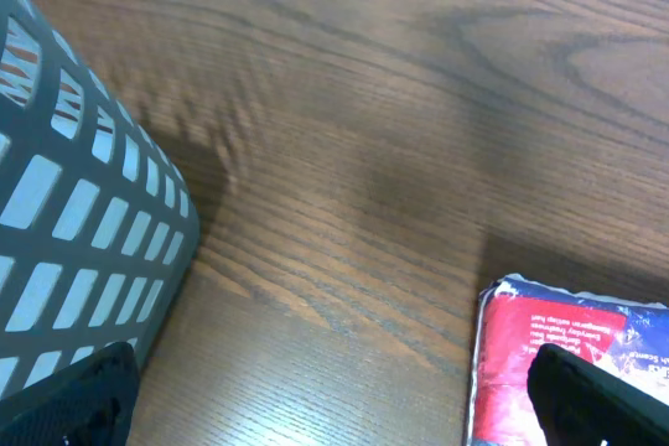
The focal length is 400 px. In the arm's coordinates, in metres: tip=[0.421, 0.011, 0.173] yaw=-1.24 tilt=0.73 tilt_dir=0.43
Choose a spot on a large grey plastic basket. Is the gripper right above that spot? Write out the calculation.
Large grey plastic basket: at (66, 231)
Where the gripper would land: (352, 346)
Gap right in the picture: about -0.105 m
Gap up in the picture: about 0.045 m
Picture right, in the arm's axes = (cos(yaw), sin(yaw)) = (cos(-1.24), sin(-1.24)) = (0.325, -0.946)
Picture up, in the arm's axes = (-sin(yaw), cos(yaw)) = (0.946, 0.325)
Move = gap right * picture right + gap up * picture up = -0.105 * (0.325, -0.946) + 0.045 * (0.946, 0.325) = (0.008, 0.114) m
Goal = tip + move = (0.421, 0.011) + (0.008, 0.114) = (0.429, 0.125) m
Length of the move = sqrt(0.008^2 + 0.114^2) = 0.114 m
Lined up (within 0.02 m)? 0.114 >= 0.02, so no
